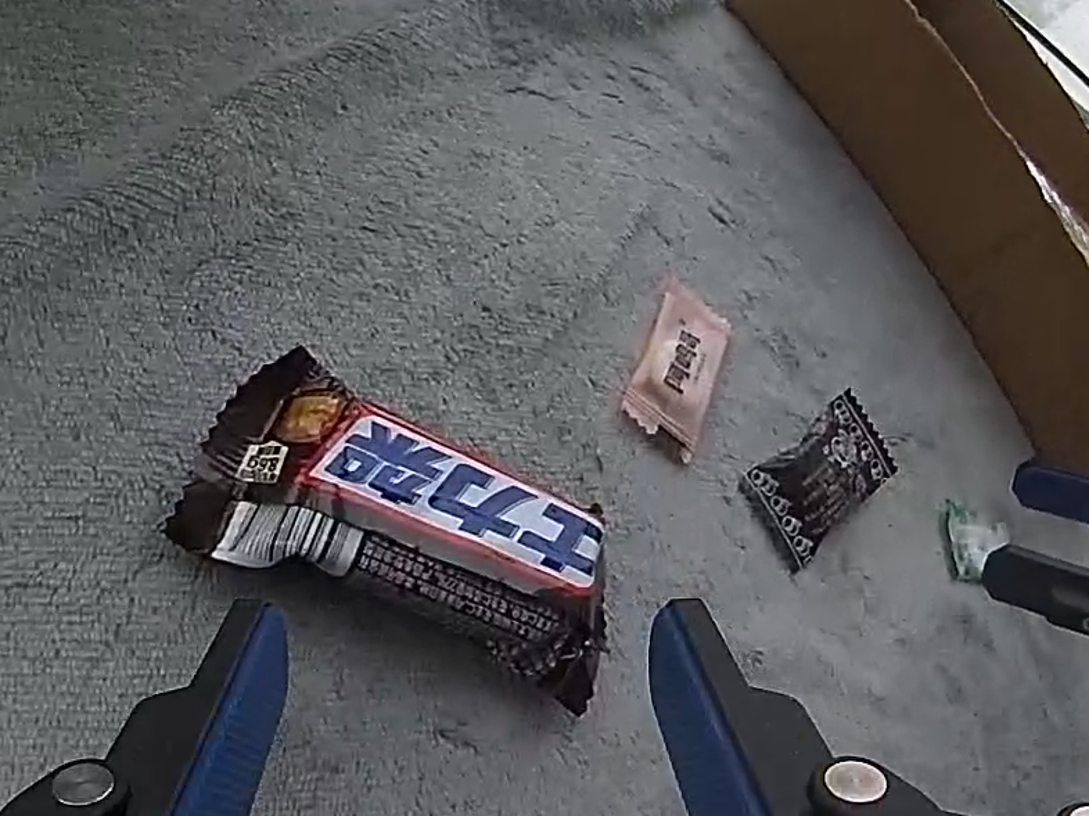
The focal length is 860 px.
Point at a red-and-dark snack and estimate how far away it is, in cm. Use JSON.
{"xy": [312, 474], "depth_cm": 13.4}
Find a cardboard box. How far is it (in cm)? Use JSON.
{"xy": [927, 81], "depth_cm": 25.6}
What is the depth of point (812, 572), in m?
0.20
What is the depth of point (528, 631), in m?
0.14
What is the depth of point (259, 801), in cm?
12.2
